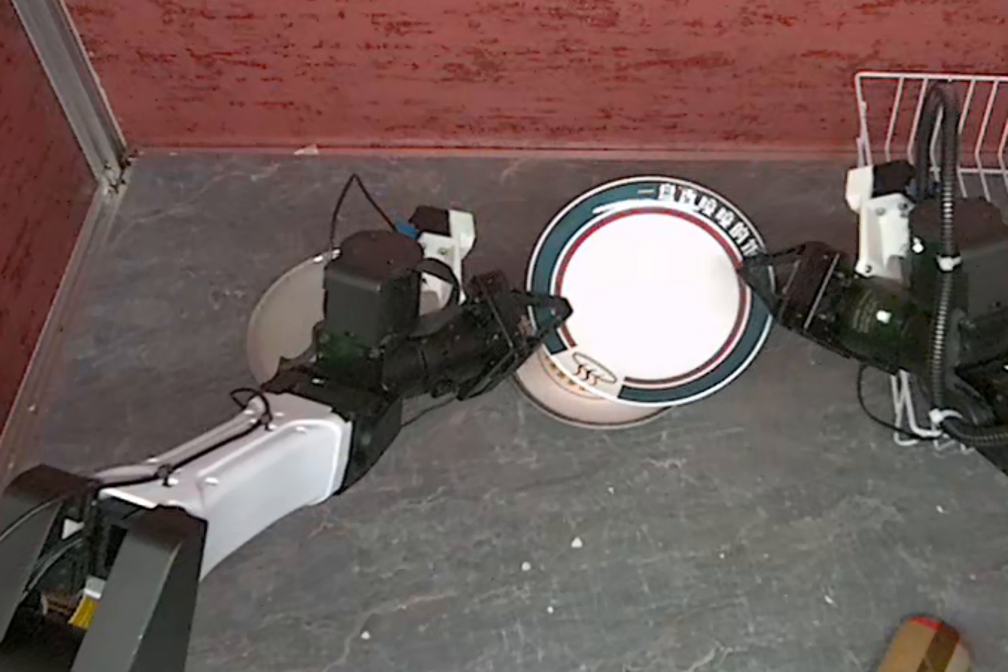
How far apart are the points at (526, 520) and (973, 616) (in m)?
0.388
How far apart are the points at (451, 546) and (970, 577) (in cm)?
44.9
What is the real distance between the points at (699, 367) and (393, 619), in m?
0.331
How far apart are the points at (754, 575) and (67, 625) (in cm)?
59.2
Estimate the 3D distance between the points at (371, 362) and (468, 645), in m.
0.298
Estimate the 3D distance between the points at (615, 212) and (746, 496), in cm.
28.6
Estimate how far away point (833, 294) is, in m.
0.770
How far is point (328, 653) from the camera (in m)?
0.879
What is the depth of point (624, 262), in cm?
92.0
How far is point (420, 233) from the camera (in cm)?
84.7
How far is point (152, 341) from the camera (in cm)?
108.5
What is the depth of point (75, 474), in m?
0.506
